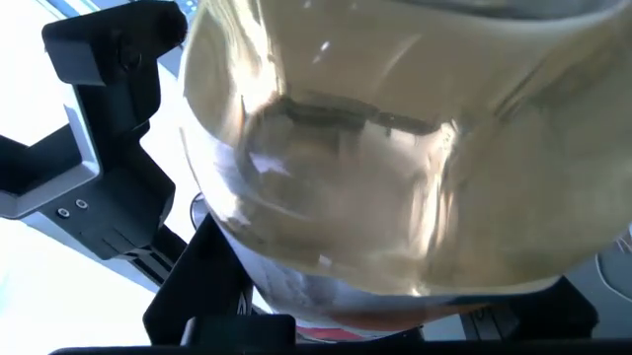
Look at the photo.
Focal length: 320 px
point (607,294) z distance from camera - 100 centimetres
